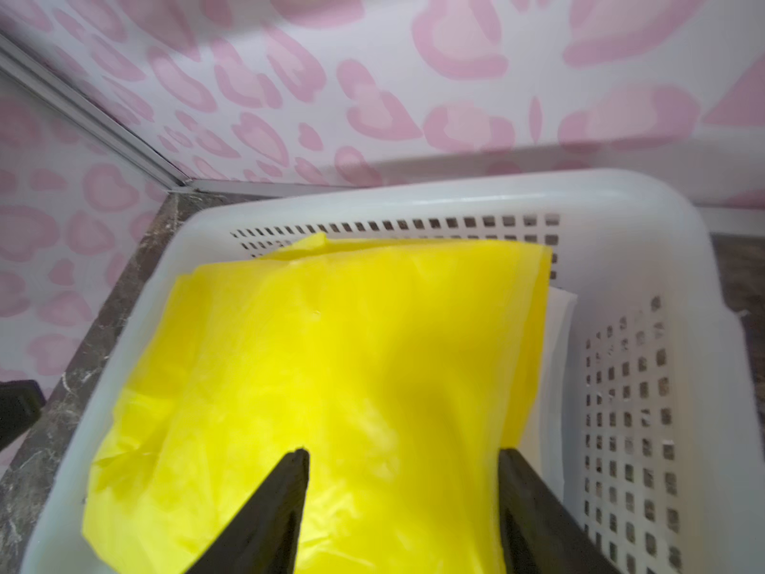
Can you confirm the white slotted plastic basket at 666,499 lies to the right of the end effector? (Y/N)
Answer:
Y
